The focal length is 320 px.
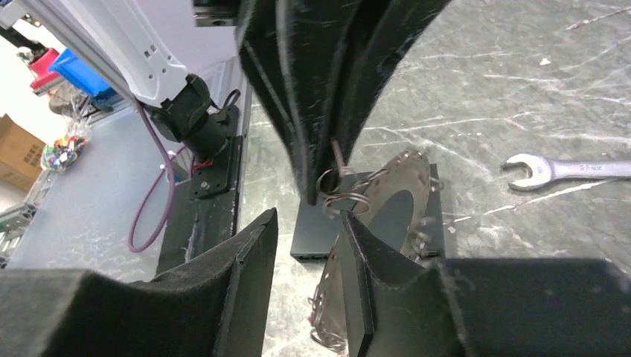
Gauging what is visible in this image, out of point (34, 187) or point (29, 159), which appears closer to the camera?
point (34, 187)

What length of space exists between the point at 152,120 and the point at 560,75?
0.518m

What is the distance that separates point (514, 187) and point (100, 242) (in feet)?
1.991

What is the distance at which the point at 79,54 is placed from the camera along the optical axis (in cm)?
65.9

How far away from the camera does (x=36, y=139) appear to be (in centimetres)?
228.2

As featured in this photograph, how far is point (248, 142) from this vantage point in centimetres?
54.3

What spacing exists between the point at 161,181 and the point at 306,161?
509mm

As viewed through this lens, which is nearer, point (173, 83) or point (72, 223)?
point (173, 83)

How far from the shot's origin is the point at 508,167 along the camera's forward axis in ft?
1.120

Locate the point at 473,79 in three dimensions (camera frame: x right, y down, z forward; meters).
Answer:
(0.205, -0.130, 0.431)

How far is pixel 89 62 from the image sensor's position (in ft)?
2.199

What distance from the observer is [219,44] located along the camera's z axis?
28.25 inches

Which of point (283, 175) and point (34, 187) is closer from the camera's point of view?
point (283, 175)

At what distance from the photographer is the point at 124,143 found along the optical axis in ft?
2.300

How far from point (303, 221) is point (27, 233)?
0.637 metres

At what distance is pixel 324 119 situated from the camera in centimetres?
12.0

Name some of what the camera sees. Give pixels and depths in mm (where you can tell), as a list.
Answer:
- ring (402, 197)
- silver wrench (565, 169): 311 mm

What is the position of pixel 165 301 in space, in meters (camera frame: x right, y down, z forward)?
(-0.022, 0.018, 0.045)
